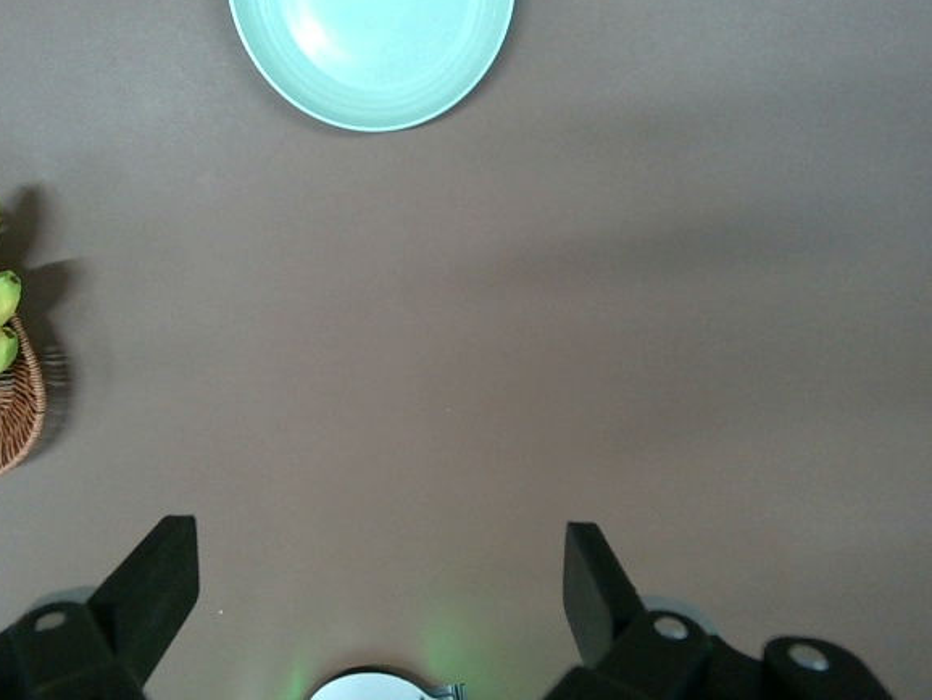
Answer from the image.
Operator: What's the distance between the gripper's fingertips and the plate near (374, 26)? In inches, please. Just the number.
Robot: 15.8
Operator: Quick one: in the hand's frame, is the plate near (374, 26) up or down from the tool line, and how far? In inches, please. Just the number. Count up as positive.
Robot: 9.8
